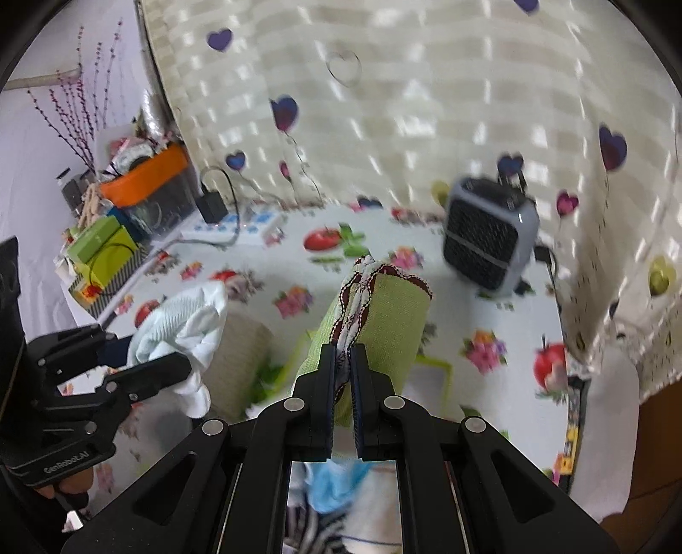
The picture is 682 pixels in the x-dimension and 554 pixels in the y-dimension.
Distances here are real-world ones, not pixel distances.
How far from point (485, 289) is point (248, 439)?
0.836ft

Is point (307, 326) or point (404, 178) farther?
point (404, 178)

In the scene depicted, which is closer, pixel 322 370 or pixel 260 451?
pixel 260 451

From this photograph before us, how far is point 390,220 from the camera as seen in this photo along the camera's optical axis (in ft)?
1.23

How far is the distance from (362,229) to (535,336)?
26.6 centimetres

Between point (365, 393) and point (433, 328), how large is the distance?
17.8 cm

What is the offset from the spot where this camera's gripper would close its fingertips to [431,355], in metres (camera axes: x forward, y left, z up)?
(0.092, -0.082, -0.026)

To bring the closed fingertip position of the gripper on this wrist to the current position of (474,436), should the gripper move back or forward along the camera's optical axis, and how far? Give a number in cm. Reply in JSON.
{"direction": "back", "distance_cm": 7.0}

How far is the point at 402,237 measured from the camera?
0.34m

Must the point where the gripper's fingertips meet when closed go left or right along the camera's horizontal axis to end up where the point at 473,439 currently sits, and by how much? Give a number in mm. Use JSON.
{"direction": "right", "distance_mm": 37}

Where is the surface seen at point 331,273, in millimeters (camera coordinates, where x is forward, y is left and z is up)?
(315, 10, 16)

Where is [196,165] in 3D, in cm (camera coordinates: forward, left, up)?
(44.4, 29.8, 25.3)

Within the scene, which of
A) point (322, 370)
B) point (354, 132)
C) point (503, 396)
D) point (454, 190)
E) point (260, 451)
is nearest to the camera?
point (260, 451)

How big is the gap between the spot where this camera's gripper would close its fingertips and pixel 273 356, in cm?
13.7

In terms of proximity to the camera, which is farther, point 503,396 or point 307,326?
point 307,326

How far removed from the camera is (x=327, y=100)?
0.879 feet

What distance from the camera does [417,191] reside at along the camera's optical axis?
34.5cm

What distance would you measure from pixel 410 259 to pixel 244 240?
0.814 ft

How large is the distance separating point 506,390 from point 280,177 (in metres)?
0.44

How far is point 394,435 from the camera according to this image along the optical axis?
6.8 cm

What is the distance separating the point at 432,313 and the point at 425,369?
0.218 ft

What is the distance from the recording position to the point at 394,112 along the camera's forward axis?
0.26m

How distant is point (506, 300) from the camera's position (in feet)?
0.81

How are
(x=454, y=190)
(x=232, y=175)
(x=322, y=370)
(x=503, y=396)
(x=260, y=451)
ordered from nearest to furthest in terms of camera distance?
1. (x=260, y=451)
2. (x=322, y=370)
3. (x=503, y=396)
4. (x=454, y=190)
5. (x=232, y=175)

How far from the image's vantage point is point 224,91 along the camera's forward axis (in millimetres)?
295

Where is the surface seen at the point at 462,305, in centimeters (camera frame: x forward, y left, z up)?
(25.4, -12.9, -2.0)

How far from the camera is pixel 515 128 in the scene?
211 millimetres
